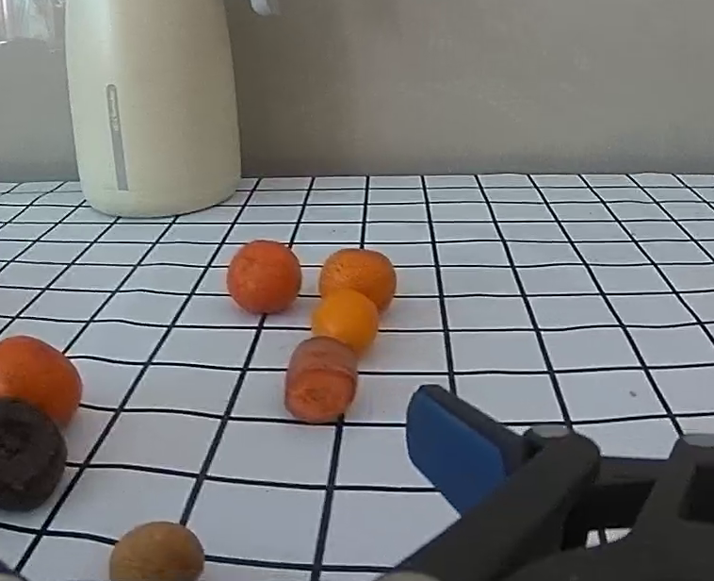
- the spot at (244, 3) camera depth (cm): 57
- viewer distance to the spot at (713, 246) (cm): 43
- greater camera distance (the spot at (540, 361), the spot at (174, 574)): spot at (540, 361)
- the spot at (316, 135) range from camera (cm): 61
